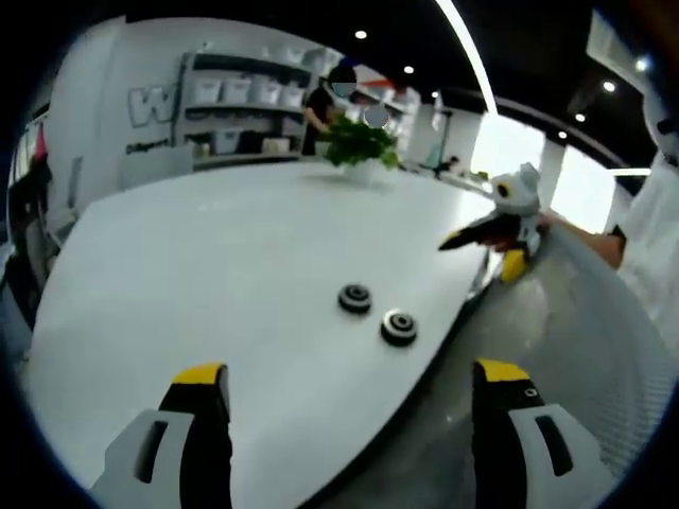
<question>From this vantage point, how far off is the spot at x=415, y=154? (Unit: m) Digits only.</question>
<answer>4.21</answer>
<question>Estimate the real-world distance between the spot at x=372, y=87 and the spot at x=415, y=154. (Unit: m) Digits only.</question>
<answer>1.80</answer>
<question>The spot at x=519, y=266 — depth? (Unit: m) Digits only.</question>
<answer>0.21</answer>
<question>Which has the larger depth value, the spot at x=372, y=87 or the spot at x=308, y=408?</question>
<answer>spot at x=372, y=87</answer>
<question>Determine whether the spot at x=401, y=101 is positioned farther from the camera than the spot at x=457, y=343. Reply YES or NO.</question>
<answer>YES.</answer>
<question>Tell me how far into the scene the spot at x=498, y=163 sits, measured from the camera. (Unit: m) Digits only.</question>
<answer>3.61</answer>
